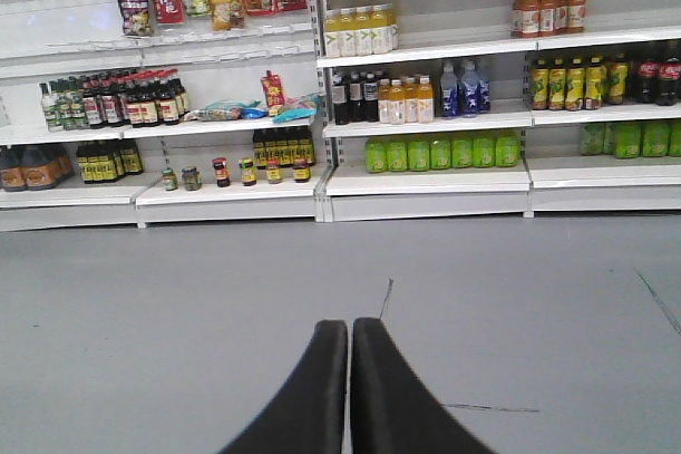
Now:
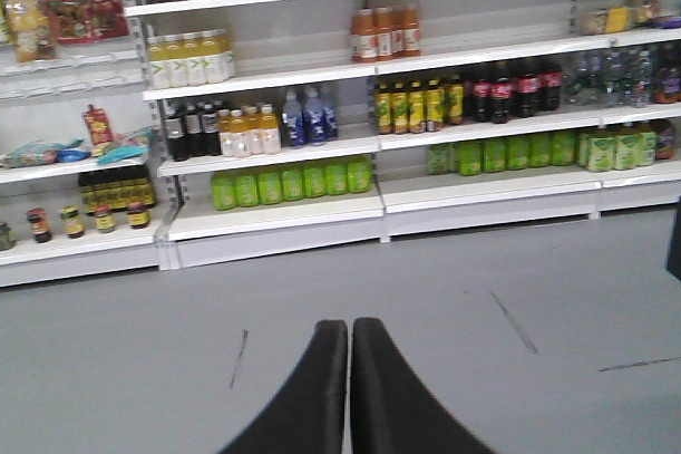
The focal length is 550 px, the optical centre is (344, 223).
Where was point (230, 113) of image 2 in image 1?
[390, 82]
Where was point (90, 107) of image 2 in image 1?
[268, 73]
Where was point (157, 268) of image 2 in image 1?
[313, 219]
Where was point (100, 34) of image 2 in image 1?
[282, 7]
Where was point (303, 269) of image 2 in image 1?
[444, 233]
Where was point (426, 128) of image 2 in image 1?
[583, 106]
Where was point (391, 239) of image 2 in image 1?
[535, 214]
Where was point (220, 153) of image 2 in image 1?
[377, 119]
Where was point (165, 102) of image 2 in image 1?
[331, 70]
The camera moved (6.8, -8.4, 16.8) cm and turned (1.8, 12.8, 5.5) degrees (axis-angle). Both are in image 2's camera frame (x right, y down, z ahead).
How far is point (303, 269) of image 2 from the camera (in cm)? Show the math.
Match in image 1: (444, 233)
Lens distortion: small
With the camera's turn undone = (444, 233) rotated by (-1.8, -12.8, -5.5) degrees = (322, 246)
Disparity in y = 246 − 269 = -23 px
Pixels from centre = 246 − 223 = 23 px
Depth = (focal length × move down − pixels from centre × move ahead) ÷ disparity = (550 × (-8.4) − 23 × 16.8) ÷ (-23) = (-4620 − 386.4) ÷ (-23) = -5006.4 ÷ (-23) = 217.7 cm
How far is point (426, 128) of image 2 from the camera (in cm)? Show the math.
Match in image 1: (583, 106)
Lens distortion: small
With the camera's turn undone = (583, 106) rotated by (-1.8, -12.8, -5.5) degrees = (437, 116)
Disparity in y = 116 − 128 = -12 px
Pixels from centre = 116 − 223 = -107 px
Depth = (focal length × move down − pixels from centre × move ahead) ÷ disparity = (550 × (-8.4) − (-107) × 16.8) ÷ (-12) = (-4620 − (-1797.6)) ÷ (-12) = -2822.4 ÷ (-12) = 235.2 cm
